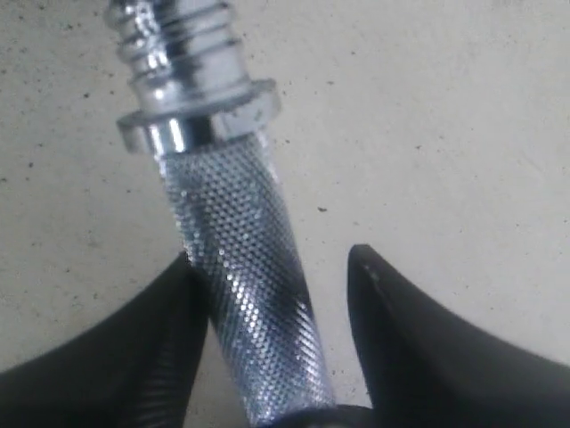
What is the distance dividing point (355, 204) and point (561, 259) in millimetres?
135

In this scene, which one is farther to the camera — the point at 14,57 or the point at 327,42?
the point at 327,42

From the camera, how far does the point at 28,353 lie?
0.132m

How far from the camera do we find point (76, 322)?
13.6 cm

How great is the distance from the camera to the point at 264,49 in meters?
0.142

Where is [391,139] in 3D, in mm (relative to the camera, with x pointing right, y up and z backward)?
(42, 21, -170)

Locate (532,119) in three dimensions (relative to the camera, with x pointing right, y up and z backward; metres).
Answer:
(0.113, 0.034, -0.201)

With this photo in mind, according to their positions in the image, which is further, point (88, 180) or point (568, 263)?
point (568, 263)

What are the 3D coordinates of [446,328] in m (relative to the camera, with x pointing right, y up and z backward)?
(0.029, -0.024, -0.079)

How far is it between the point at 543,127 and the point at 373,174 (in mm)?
95

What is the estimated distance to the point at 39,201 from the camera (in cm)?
12.6

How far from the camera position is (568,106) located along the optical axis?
0.688ft

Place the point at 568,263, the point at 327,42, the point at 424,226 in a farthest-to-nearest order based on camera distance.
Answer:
1. the point at 568,263
2. the point at 424,226
3. the point at 327,42

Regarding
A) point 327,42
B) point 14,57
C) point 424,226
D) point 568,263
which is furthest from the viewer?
point 568,263

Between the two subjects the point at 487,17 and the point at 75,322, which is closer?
the point at 75,322

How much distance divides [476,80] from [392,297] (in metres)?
0.127

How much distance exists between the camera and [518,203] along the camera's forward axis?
208 mm

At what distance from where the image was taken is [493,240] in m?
0.206

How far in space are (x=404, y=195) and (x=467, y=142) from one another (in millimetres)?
37

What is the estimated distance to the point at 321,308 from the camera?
6.80 inches

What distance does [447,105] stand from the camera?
178mm

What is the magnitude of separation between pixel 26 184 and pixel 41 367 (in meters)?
0.071

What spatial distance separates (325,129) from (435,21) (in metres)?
0.060
